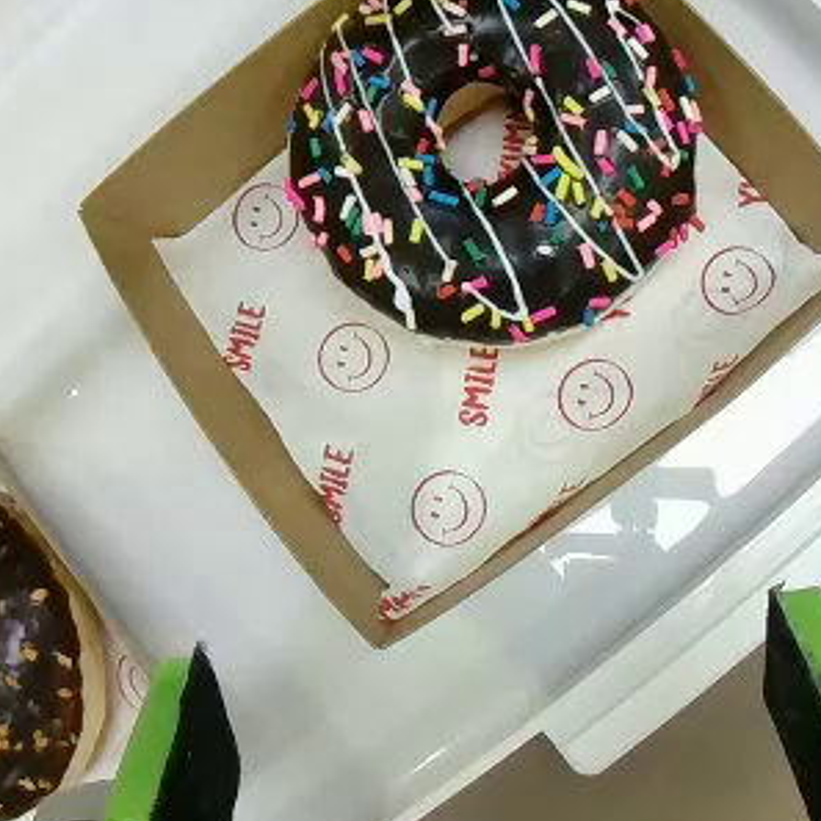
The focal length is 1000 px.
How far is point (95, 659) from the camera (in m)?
0.229
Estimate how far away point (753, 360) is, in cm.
21.5
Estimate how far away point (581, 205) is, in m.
0.208
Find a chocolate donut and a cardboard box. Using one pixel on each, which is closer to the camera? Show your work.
Chocolate donut: pixel (523, 255), depth ≈ 21.0 cm
Cardboard box: pixel (211, 150), depth ≈ 23.9 cm
Compare the depths: 21.0 < 23.9
Closer to the camera: chocolate donut
